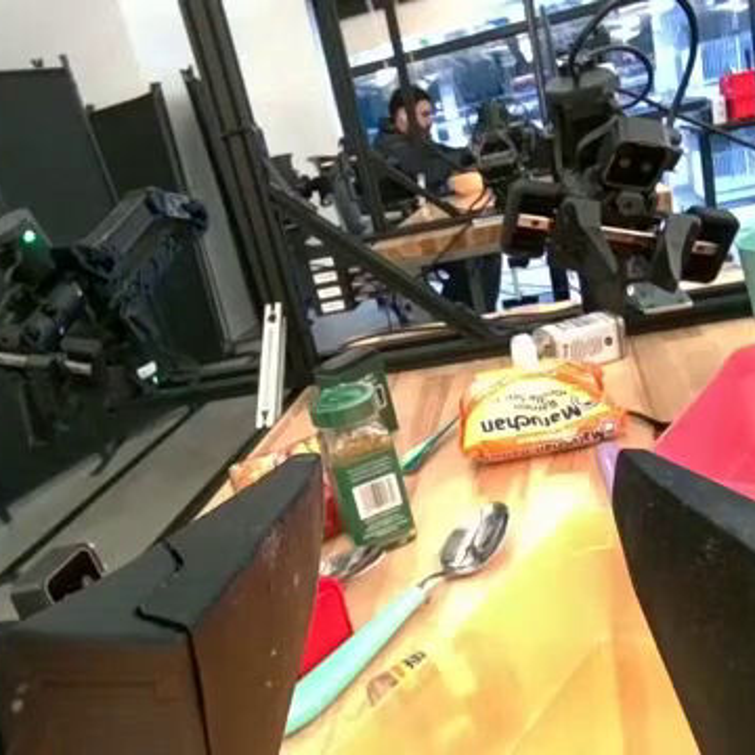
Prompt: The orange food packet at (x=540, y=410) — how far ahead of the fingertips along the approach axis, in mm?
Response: Roughly 389 mm

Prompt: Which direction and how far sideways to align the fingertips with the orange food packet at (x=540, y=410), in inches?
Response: Right: 3.2 in

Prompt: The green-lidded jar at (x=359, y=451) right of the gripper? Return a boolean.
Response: False

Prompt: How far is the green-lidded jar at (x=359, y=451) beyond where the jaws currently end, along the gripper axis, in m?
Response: Roughly 0.283 m

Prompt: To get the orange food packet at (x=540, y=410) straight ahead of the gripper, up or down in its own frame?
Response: Down

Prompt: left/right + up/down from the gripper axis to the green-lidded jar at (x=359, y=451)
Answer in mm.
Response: Left: 48 mm, down: 138 mm

